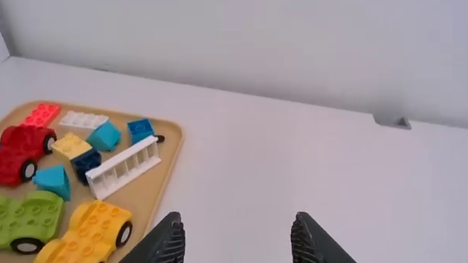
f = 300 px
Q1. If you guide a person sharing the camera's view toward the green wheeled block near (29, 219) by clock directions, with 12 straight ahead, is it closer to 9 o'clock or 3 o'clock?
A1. 9 o'clock

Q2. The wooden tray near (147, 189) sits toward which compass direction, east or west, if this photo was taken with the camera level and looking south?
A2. East

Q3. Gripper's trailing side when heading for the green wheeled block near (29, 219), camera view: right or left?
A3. Right

